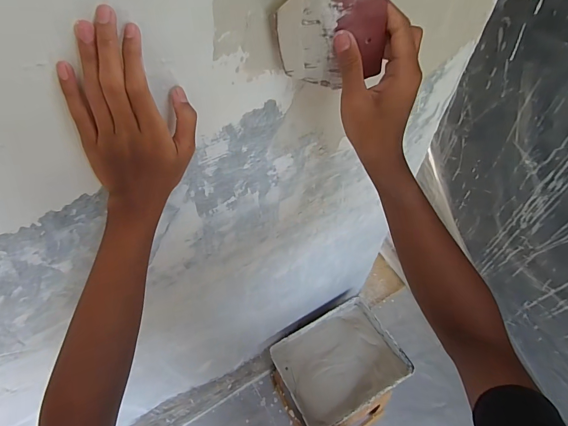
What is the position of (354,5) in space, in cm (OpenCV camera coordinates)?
(5.7, -17.2, 28.8)

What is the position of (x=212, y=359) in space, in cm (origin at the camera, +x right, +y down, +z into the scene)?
(-20.5, 42.0, 93.4)

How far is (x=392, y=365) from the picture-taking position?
1.02 metres

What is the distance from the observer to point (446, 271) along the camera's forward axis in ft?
1.23

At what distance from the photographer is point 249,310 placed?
81.2 centimetres

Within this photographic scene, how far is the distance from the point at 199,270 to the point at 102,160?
29.3 centimetres

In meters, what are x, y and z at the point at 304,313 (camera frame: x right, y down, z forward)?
(0.062, 0.321, 1.061)

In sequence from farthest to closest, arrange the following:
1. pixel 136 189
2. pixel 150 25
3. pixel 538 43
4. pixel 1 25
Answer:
pixel 538 43 → pixel 136 189 → pixel 150 25 → pixel 1 25

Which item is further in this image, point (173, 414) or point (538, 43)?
point (173, 414)

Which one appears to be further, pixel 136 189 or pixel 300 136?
pixel 300 136

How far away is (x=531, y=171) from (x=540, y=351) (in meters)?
0.61

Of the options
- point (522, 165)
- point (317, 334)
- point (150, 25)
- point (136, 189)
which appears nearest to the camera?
point (150, 25)

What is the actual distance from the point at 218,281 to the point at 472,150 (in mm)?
635

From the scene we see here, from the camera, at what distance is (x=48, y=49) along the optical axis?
0.24 m

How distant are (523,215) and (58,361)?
891mm

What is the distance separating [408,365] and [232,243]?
29.04 inches

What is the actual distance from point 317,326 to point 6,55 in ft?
3.36

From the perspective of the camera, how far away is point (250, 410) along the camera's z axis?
133.6 cm

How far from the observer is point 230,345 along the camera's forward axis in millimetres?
926

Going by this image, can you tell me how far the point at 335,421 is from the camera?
0.92 metres

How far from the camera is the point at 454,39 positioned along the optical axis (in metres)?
0.49

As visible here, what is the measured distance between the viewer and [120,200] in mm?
322

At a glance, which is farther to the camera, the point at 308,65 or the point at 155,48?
the point at 308,65
